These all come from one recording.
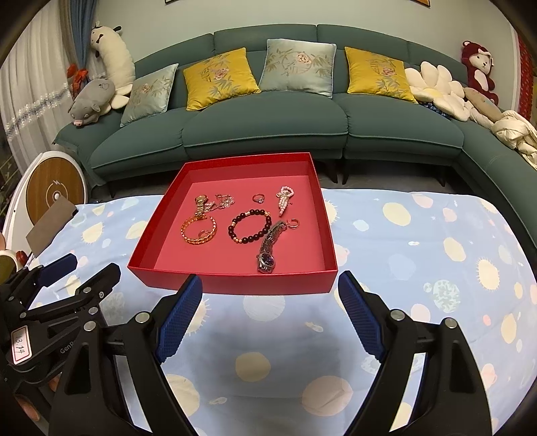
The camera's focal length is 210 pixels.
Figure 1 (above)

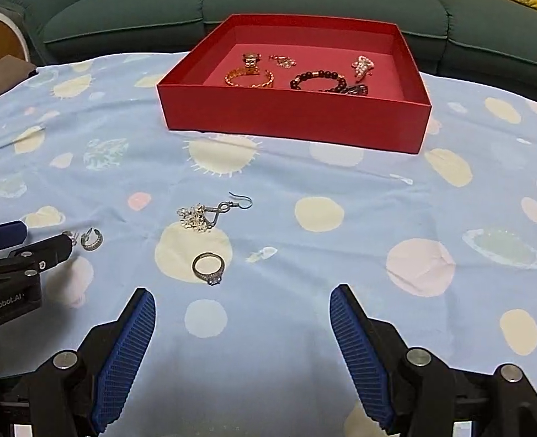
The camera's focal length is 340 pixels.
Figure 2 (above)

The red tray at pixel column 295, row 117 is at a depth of 27.5 cm.
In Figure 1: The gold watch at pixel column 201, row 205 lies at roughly 33.3 cm from the camera.
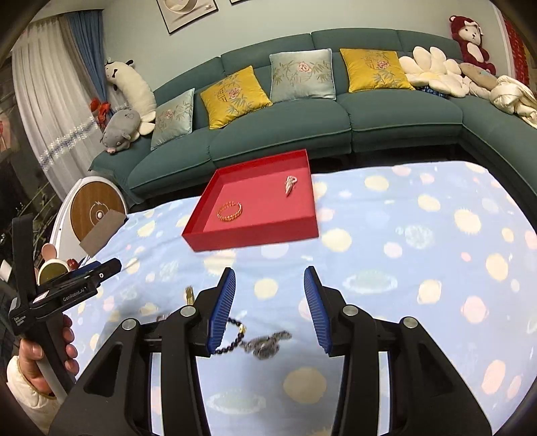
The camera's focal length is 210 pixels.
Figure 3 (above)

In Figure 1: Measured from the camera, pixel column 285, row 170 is 37.6 cm away.
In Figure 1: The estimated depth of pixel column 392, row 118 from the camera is 69.6 cm.
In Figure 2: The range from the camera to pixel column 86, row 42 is 95.7 cm.
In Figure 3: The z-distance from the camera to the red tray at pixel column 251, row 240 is 34.1 cm.
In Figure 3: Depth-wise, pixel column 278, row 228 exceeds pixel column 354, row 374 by 27.0 cm.
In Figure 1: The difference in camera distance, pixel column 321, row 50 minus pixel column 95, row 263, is 59.4 cm.
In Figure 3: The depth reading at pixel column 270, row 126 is 91.4 cm.
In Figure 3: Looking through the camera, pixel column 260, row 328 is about 23.7 cm away.
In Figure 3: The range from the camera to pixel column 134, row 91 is 134.5 cm.
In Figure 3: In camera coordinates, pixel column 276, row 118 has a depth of 95.0 cm.
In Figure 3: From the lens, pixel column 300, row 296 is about 25.8 cm away.
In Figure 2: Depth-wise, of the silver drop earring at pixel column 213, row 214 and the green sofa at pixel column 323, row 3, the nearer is the silver drop earring.
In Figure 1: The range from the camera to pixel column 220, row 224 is 31.1 cm.
